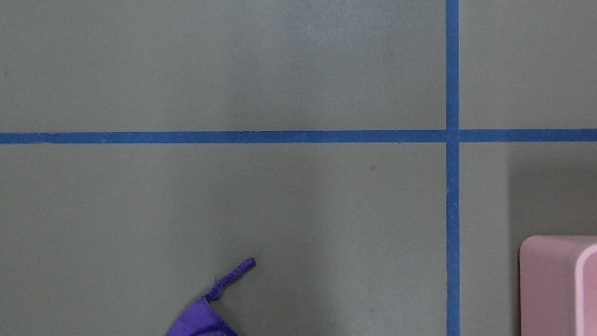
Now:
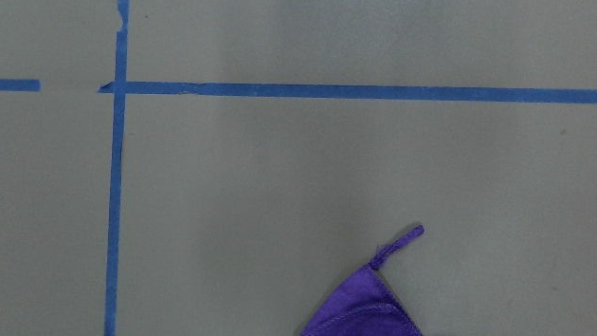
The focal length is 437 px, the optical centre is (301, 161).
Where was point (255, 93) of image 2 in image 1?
[103, 141]
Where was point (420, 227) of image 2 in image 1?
[251, 259]
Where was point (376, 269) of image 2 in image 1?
[214, 299]
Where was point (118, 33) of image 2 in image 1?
out of view
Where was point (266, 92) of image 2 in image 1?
[114, 139]
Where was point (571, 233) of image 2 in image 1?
[384, 258]
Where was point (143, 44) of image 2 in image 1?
[3, 98]
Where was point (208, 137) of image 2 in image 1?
[62, 182]
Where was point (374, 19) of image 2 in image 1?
[207, 72]
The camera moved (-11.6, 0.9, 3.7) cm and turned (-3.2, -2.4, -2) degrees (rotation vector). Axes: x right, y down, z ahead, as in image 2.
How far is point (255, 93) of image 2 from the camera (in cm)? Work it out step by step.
In image 1: (103, 141)
Lens distortion: small
Corrected for the turn = (103, 141) rotated by (3.2, 2.4, 2) degrees = (125, 111)
Disparity in x = 125 − 255 = -130 px
Pixels from centre = 125 − 301 = -176 px
Depth = (focal length × move right − pixels from centre × move ahead) ÷ disparity = (437 × (-11.6) − (-176) × 3.7) ÷ (-130) = (-5069.2 − (-651.2)) ÷ (-130) = -4418 ÷ (-130) = 34.0 cm
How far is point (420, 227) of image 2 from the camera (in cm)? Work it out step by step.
In image 1: (251, 259)
Lens distortion: small
Corrected for the turn = (251, 259) rotated by (3.2, 2.4, 2) degrees = (267, 232)
Disparity in x = 267 − 420 = -153 px
Pixels from centre = 267 − 301 = -34 px
Depth = (focal length × move right − pixels from centre × move ahead) ÷ disparity = (437 × (-11.6) − (-34) × 3.7) ÷ (-153) = (-5069.2 − (-125.8)) ÷ (-153) = -4943.4 ÷ (-153) = 32.3 cm
